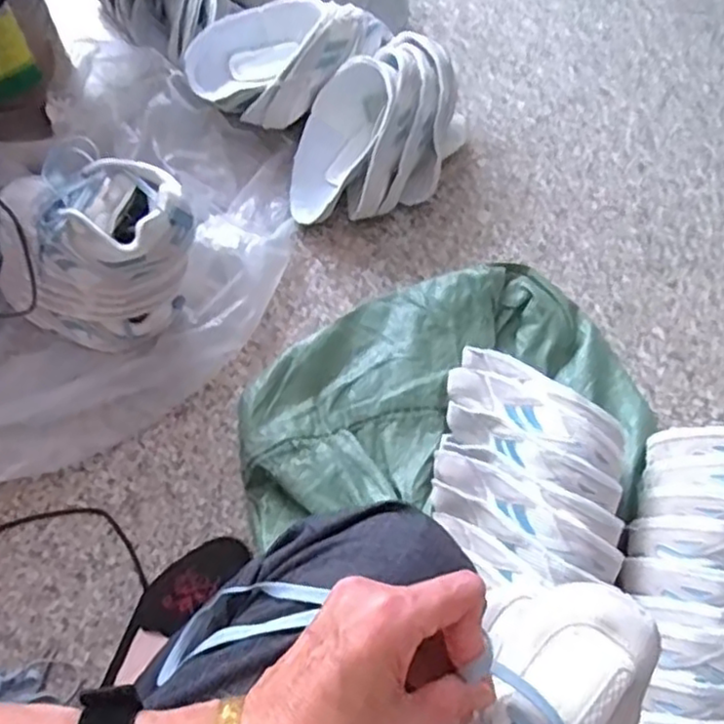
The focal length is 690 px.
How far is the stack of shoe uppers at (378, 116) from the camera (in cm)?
99.1
